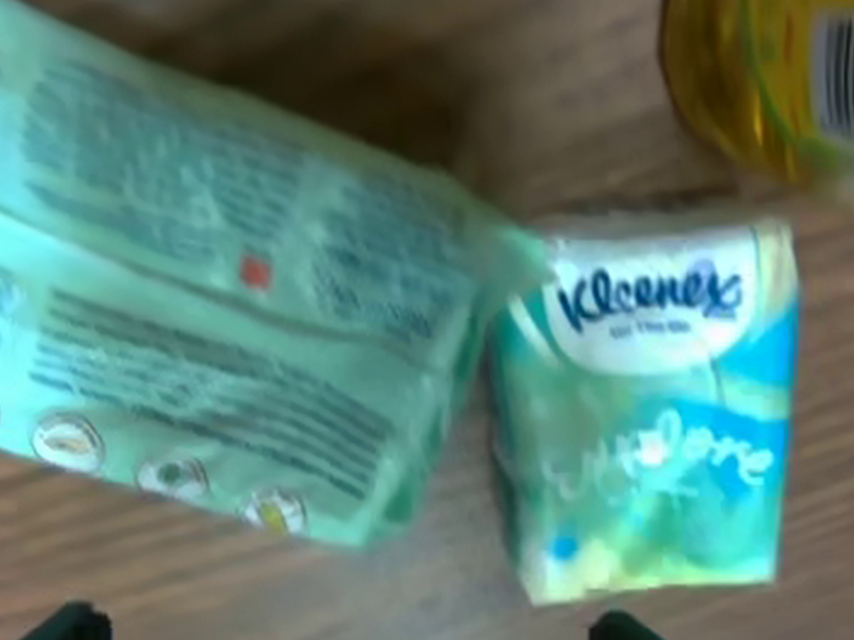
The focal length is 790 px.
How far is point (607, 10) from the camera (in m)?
0.137
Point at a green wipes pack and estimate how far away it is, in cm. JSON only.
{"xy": [134, 294], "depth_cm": 12.6}
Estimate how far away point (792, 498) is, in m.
0.186
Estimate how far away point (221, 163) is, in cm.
12.0
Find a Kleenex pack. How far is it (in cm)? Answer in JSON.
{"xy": [656, 403], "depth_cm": 13.5}
